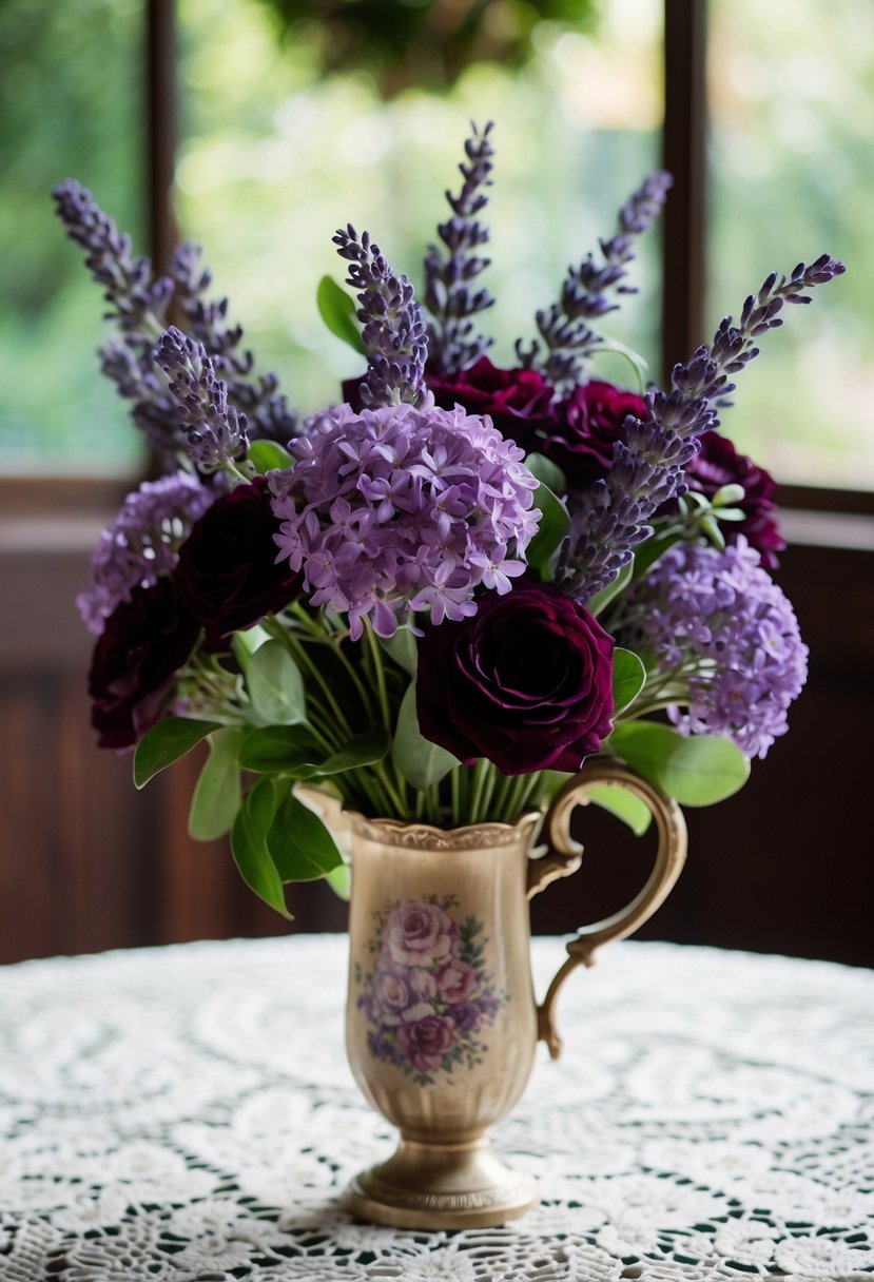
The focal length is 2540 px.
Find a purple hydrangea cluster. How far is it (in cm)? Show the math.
Location: (403, 511)
Edges: (277, 515), (536, 509)
Apparent size = √((536 - 277)² + (515 - 509)²) = 259 px
True size ≈ 9.5 cm
Distance from the camera = focal length × true size / apparent size = 2540 × 9.5 / 259 = 93.2 cm
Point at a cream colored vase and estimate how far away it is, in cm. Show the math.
Location: (460, 991)
Edges: (399, 1226), (587, 764)
Apparent size = √((587 - 399)² + (1226 - 764)²) = 499 px
True size ≈ 20.5 cm
Distance from the camera = focal length × true size / apparent size = 2540 × 20.5 / 499 = 104.3 cm
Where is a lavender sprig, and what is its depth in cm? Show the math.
Location: (672, 439)
Edges: (562, 587), (822, 254)
Apparent size = √((822 - 562)² + (587 - 254)²) = 422 px
True size ≈ 16.2 cm
Distance from the camera = focal length × true size / apparent size = 2540 × 16.2 / 422 = 97.5 cm
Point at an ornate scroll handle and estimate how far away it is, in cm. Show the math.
Location: (575, 856)
Edges: (551, 1054), (634, 775)
Apparent size = √((634 - 551)² + (1054 - 775)²) = 291 px
True size ≈ 12.2 cm
Distance from the camera = focal length × true size / apparent size = 2540 × 12.2 / 291 = 106.5 cm
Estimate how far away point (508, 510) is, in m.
0.937
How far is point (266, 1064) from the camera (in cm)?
127.6
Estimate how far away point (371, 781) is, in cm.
104.9
